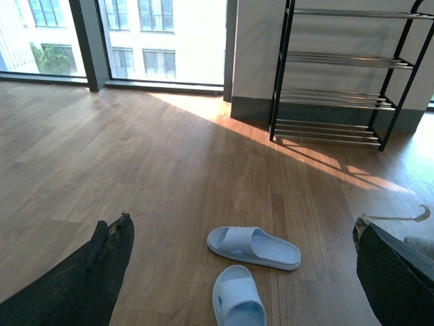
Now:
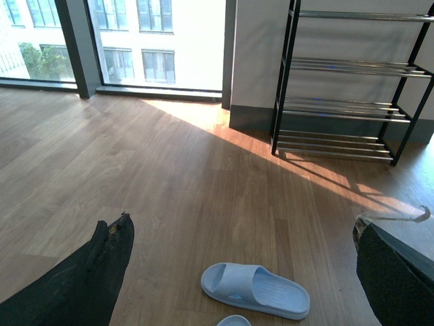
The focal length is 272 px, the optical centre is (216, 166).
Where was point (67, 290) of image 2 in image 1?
on the gripper
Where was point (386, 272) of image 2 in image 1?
on the gripper
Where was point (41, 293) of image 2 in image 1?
on the gripper
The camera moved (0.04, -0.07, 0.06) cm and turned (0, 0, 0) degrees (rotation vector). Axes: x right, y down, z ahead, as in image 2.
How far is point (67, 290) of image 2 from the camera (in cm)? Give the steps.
Same point in image 1: it moves with the camera, so can't triangulate
Depth by eye ≈ 6.3 cm
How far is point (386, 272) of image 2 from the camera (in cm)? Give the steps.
Same point in image 1: it moves with the camera, so can't triangulate
Depth by eye ≈ 8.1 cm
